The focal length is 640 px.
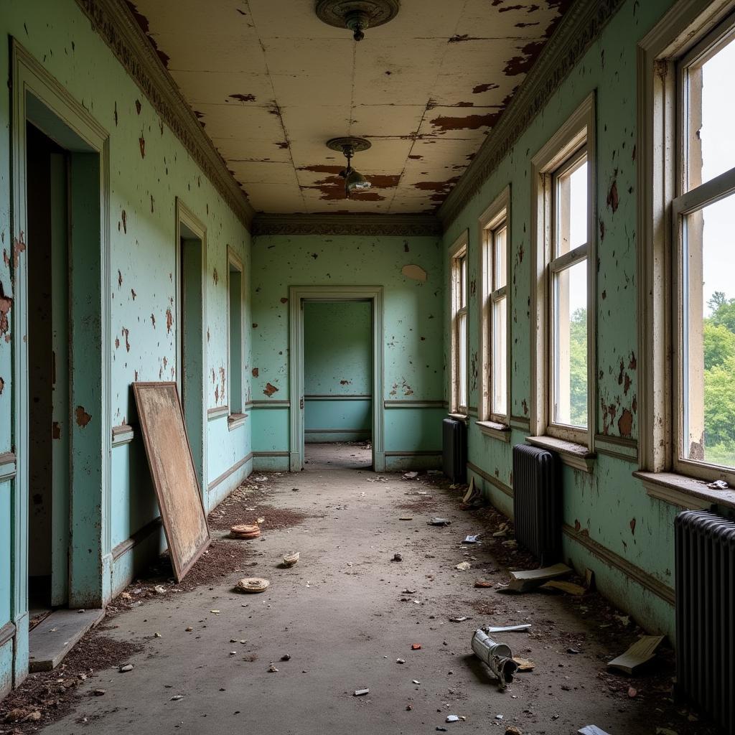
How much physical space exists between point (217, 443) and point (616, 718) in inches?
186

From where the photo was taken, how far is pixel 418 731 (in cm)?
215

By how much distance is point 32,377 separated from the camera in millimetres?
3436

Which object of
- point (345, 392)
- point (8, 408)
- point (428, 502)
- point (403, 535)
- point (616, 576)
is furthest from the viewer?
point (345, 392)

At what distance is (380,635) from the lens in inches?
118

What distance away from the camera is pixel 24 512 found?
2.49 m

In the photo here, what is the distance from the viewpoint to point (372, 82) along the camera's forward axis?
4.45m

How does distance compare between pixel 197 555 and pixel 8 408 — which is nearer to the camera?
pixel 8 408

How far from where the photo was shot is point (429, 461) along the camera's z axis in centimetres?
848

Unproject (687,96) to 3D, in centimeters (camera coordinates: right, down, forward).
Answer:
(137, -116, 275)

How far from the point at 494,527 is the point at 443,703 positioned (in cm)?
288

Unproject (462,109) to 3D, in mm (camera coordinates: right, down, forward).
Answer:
(735, -1995, 4980)

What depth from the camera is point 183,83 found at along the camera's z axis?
14.6ft

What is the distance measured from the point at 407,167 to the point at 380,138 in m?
0.86

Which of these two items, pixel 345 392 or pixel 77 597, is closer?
pixel 77 597

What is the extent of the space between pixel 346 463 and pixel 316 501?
9.62 ft

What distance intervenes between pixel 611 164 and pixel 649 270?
740 millimetres

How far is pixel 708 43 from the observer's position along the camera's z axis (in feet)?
8.39

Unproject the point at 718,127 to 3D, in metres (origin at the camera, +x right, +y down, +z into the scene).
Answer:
(1.38, -0.94, 2.53)

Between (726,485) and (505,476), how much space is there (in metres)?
2.99

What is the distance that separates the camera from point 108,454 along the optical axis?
3.40m

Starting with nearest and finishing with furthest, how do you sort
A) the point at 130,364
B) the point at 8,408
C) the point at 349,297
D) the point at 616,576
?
the point at 8,408, the point at 616,576, the point at 130,364, the point at 349,297

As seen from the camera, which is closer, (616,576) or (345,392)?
(616,576)
